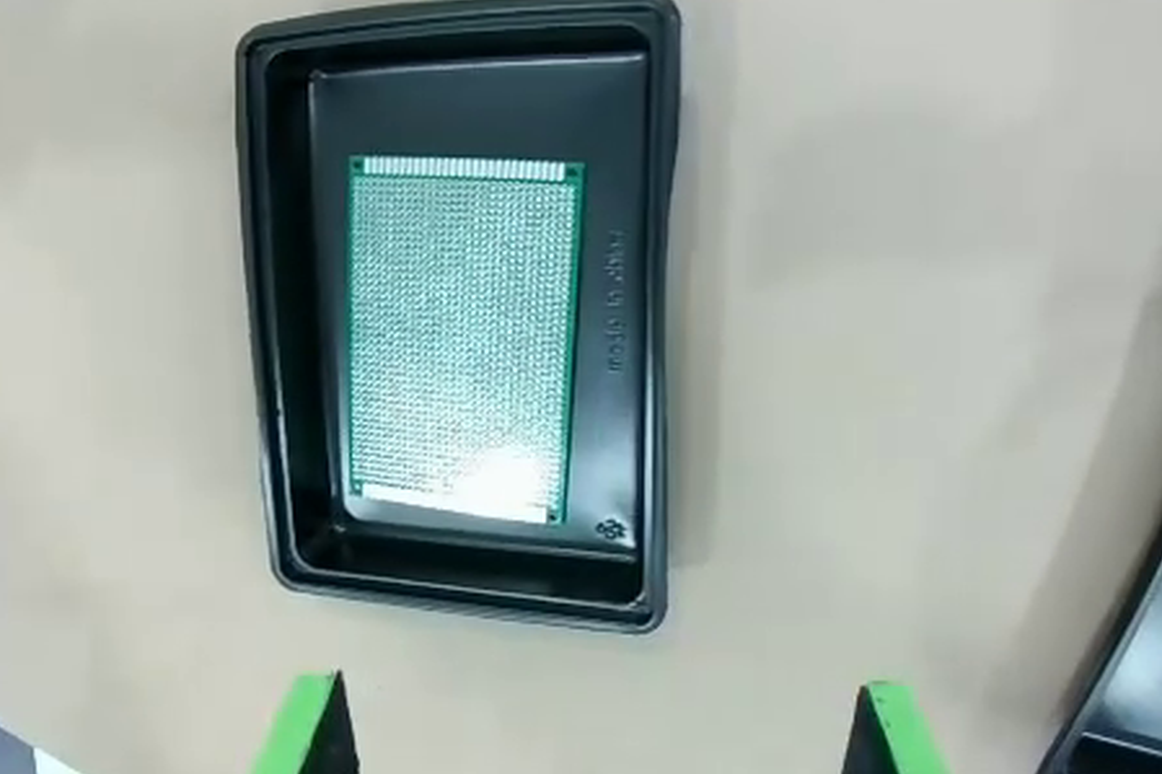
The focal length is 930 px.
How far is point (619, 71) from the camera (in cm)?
26.6
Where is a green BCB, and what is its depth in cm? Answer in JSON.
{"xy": [464, 340], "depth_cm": 30.1}
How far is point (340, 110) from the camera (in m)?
0.29
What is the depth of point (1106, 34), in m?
0.23
